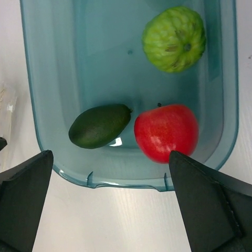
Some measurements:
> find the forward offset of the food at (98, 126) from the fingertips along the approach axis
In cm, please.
10 cm in the pointing direction.
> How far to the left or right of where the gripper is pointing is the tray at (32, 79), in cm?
11 cm to the left, approximately.
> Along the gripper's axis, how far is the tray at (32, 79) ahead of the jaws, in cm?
Roughly 15 cm ahead of the tips.
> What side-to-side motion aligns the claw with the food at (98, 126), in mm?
I'd say 16 mm to the left.
